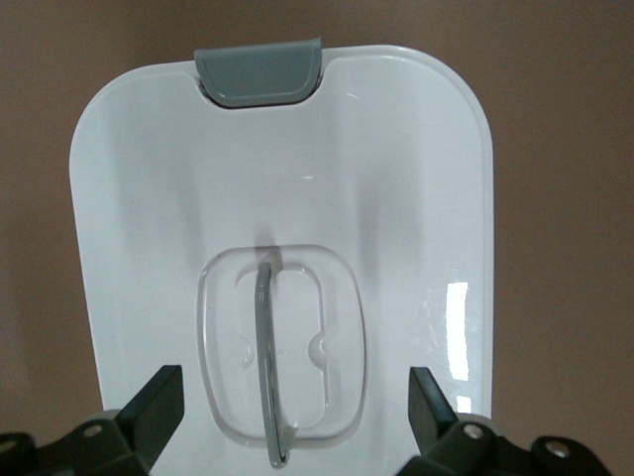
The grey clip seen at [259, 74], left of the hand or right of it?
left

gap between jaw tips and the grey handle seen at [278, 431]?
64 millimeters

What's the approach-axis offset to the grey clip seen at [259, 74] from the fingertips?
40 millimeters

